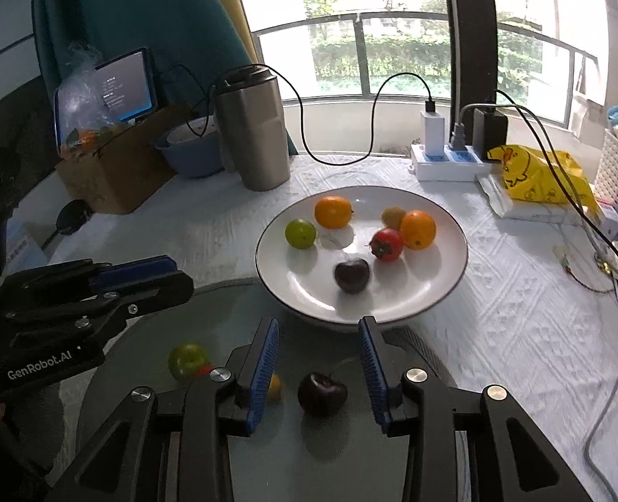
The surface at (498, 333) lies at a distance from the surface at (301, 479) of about 6.7 in.
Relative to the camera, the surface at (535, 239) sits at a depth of 8.5 in.
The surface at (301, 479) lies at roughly 4.7 in from the camera.
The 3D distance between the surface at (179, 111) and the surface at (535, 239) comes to 24.7 in.
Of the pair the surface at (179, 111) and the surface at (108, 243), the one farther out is the surface at (179, 111).
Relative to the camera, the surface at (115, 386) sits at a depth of 6.9 in.
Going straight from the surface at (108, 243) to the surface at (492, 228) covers 20.7 in.
